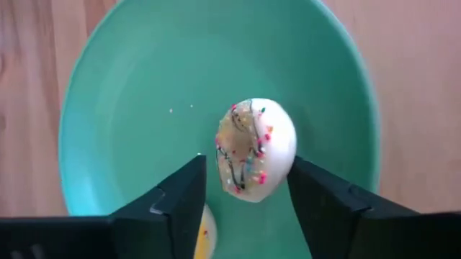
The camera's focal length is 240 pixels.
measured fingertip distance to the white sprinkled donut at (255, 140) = 2.2 centimeters
